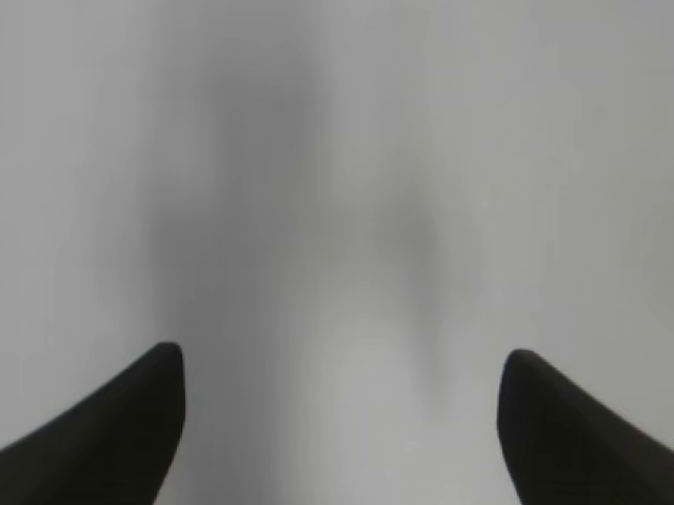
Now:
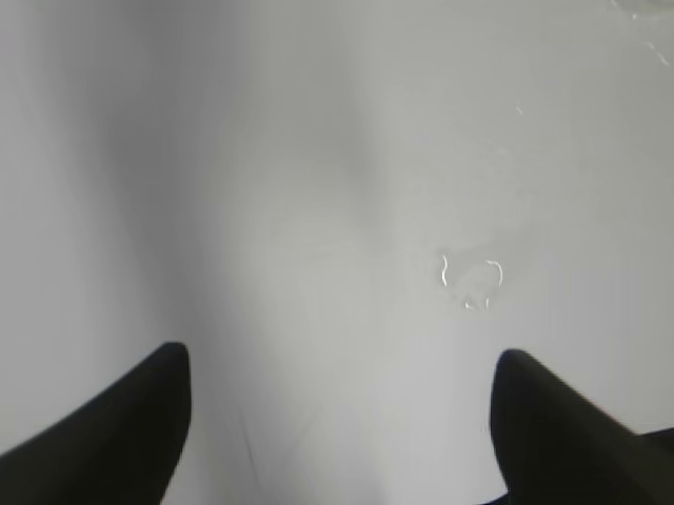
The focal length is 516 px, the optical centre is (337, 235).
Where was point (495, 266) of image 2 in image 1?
out of view
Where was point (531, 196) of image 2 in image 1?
out of view
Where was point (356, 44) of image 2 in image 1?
[467, 388]
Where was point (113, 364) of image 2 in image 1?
out of view
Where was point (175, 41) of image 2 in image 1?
[249, 357]
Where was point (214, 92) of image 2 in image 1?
[284, 423]
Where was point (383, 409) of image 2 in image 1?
out of view
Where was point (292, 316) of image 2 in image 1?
out of view
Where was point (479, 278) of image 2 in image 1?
out of view
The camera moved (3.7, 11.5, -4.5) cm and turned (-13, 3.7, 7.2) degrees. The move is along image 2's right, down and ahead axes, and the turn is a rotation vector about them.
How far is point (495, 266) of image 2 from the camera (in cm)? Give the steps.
In image 1: out of view, so can't triangulate
Depth ≈ 31.1 cm
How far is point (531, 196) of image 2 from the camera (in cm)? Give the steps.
In image 1: out of view, so can't triangulate
Depth ≈ 30.7 cm
